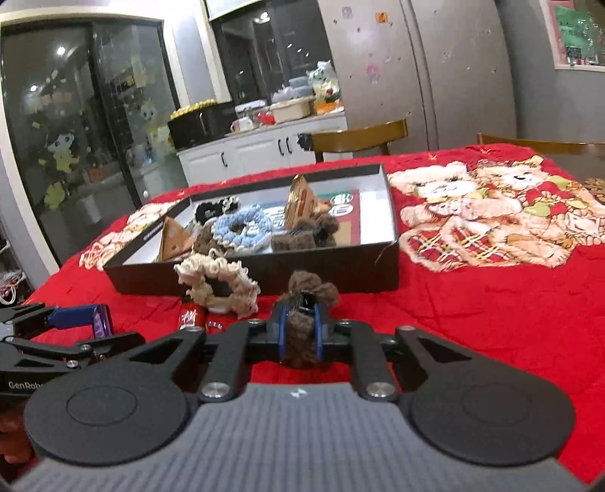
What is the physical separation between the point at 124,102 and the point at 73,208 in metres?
0.91

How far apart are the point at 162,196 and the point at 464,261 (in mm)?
732

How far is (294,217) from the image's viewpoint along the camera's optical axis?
0.31 m

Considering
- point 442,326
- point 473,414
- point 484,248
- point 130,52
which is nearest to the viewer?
point 473,414

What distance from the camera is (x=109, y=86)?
4.795 feet

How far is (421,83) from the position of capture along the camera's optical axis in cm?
110.1

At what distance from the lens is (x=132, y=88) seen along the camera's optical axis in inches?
65.95

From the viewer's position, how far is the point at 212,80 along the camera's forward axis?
80.65 inches

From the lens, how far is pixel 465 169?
1.234 feet

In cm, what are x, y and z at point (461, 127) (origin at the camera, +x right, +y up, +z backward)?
(79.9, 55.6, -114.2)

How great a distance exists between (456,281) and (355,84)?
4.212ft

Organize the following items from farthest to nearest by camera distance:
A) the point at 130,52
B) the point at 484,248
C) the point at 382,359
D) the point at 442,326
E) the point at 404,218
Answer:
1. the point at 130,52
2. the point at 404,218
3. the point at 484,248
4. the point at 442,326
5. the point at 382,359

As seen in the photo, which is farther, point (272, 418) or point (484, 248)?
point (484, 248)

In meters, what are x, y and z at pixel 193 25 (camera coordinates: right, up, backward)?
(-0.925, 1.882, -1.810)

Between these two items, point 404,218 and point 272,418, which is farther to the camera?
point 404,218

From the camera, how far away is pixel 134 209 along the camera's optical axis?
1798 mm

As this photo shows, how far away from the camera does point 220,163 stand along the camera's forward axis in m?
1.98

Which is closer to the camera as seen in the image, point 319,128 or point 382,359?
point 382,359

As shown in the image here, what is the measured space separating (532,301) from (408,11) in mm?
1417

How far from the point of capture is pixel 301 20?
170.7cm

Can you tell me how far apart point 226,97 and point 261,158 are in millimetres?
796

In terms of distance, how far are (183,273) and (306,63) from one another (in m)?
2.18

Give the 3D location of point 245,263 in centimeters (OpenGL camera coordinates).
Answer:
(-4.2, -1.8, -21.9)
